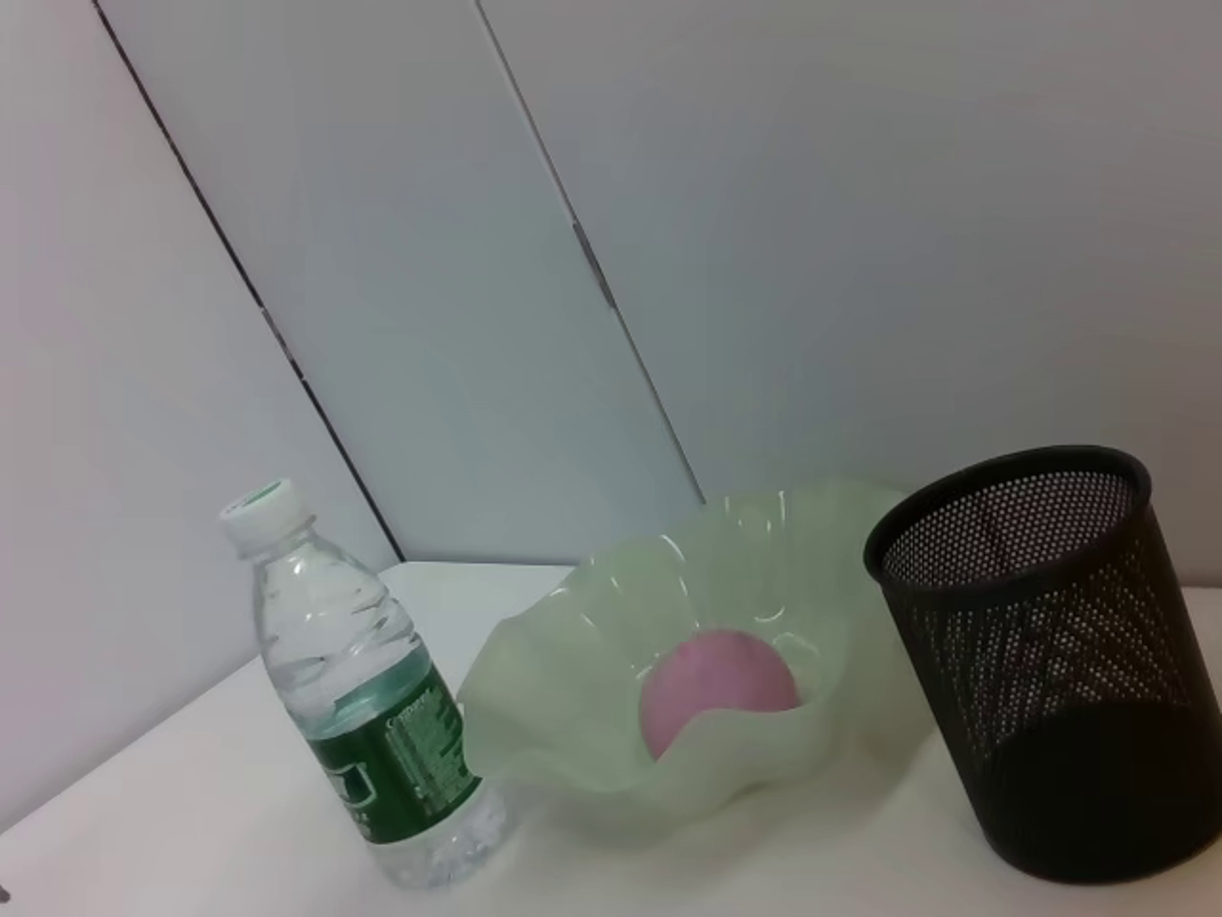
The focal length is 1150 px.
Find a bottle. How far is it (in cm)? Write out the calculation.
Pixel: (371, 705)
Endpoints: (258, 492), (460, 877)
Apparent size = sqrt((460 - 258)**2 + (877 - 492)**2) = 435 px
Actual size ~ 17.9 cm
Distance from the camera = focal length * actual size / apparent size = 1150 * 17.9 / 435 = 47.3 cm
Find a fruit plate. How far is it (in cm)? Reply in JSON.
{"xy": [766, 564], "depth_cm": 56.1}
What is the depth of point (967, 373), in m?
0.468
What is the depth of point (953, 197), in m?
0.433
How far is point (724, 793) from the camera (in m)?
0.436
